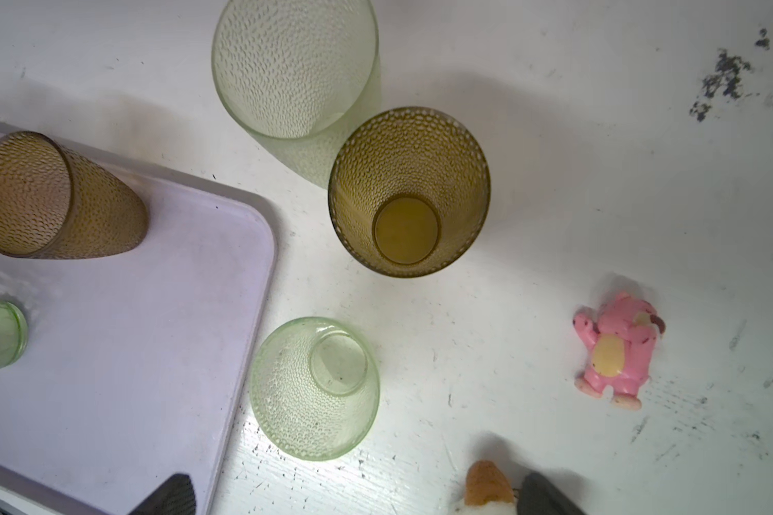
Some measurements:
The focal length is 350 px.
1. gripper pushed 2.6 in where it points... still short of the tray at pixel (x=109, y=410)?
yes
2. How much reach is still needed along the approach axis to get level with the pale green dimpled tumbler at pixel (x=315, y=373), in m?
roughly 0.150 m
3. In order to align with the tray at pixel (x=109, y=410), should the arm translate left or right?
left
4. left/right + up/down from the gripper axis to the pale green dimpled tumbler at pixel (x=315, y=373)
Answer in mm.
left: 29 mm; down: 85 mm
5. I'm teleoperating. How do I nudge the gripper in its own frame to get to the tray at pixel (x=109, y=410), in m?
left: 0.204 m; down: 0.125 m; forward: 0.157 m
